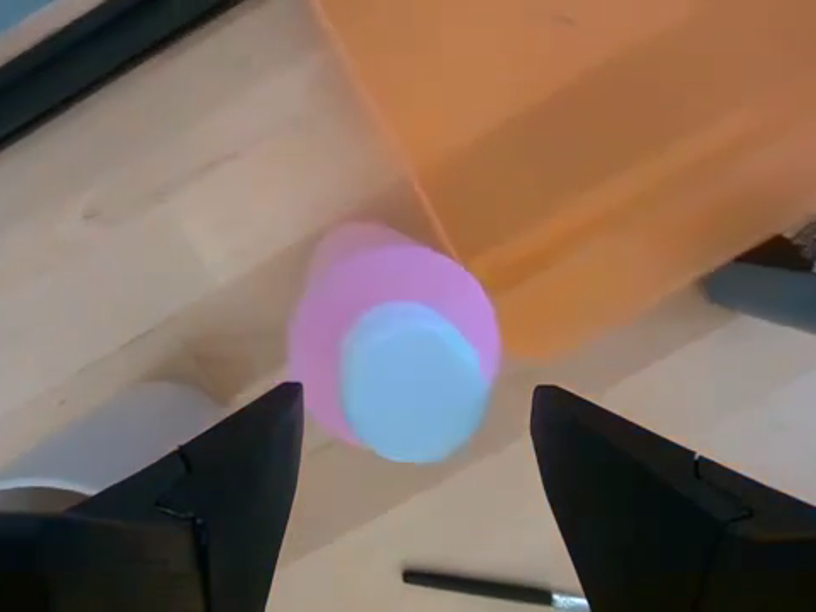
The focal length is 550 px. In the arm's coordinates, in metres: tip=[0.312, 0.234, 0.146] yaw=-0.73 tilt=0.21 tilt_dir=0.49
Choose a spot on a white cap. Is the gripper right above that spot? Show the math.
White cap: at (408, 381)
Where the gripper would land: (416, 407)
Gap right in the picture ≈ -0.002 m
Gap up in the picture ≈ 0.009 m
Picture right, in the arm's axes = (cos(yaw), sin(yaw)) = (cos(-0.73), sin(-0.73)) = (0.745, -0.667)
Picture up, in the arm's axes = (-sin(yaw), cos(yaw)) = (0.667, 0.745)
Move = gap right * picture right + gap up * picture up = -0.002 * (0.745, -0.667) + 0.009 * (0.667, 0.745) = (0.005, 0.008) m
Goal = tip + move = (0.312, 0.234) + (0.005, 0.008) = (0.317, 0.242) m
Distance to move = sqrt(0.005^2 + 0.008^2) = 0.009 m
Lined up (within 0.02 m)? 0.009 < 0.02, so yes
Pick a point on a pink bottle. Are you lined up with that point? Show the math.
Pink bottle: at (395, 347)
Where the gripper would land: (416, 407)
Gap right in the picture ≈ -0.006 m
Gap up in the picture ≈ 0.015 m
Picture right, in the arm's axes = (cos(yaw), sin(yaw)) = (cos(-0.73), sin(-0.73)) = (0.745, -0.667)
Picture up, in the arm's axes = (-sin(yaw), cos(yaw)) = (0.667, 0.745)
Move = gap right * picture right + gap up * picture up = -0.006 * (0.745, -0.667) + 0.015 * (0.667, 0.745) = (0.006, 0.015) m
Goal = tip + move = (0.312, 0.234) + (0.006, 0.015) = (0.318, 0.249) m
Distance to move = sqrt(0.006^2 + 0.015^2) = 0.016 m
Lined up (within 0.02 m)? 0.016 < 0.02, so yes
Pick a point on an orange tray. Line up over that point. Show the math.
Orange tray: at (616, 153)
Where the gripper would land: (416, 407)
Gap right in the picture ≈ 0.118 m
Gap up in the picture ≈ 0.069 m
Picture right, in the arm's axes = (cos(yaw), sin(yaw)) = (cos(-0.73), sin(-0.73)) = (0.745, -0.667)
Picture up, in the arm's axes = (-sin(yaw), cos(yaw)) = (0.667, 0.745)
Move = gap right * picture right + gap up * picture up = 0.118 * (0.745, -0.667) + 0.069 * (0.667, 0.745) = (0.134, -0.027) m
Goal = tip + move = (0.312, 0.234) + (0.134, -0.027) = (0.446, 0.207) m
Distance to move = sqrt(0.134^2 + (-0.027)^2) = 0.137 m
Lined up before moving (within 0.02 m)? 0.137 >= 0.02, so no
